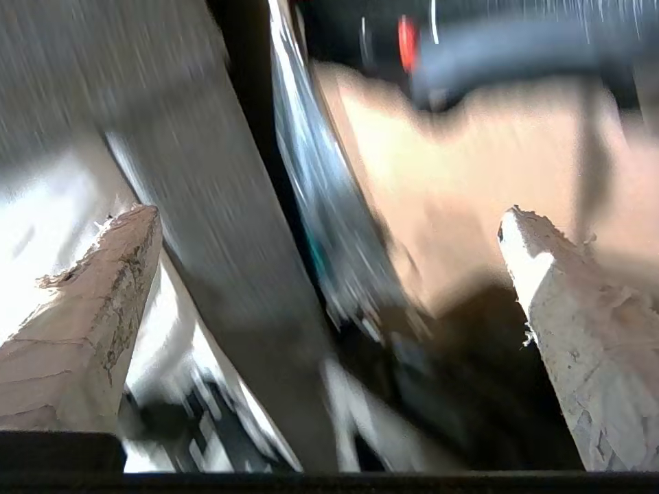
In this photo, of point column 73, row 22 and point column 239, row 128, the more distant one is point column 239, row 128.
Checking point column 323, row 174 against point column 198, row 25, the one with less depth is point column 198, row 25.
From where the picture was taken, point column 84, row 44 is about 54 centimeters away.
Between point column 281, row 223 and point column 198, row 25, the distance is 35 centimeters.
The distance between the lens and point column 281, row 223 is 81 centimeters.
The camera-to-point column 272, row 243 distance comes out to 81 centimeters.
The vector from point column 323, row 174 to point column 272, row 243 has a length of 16 centimeters.
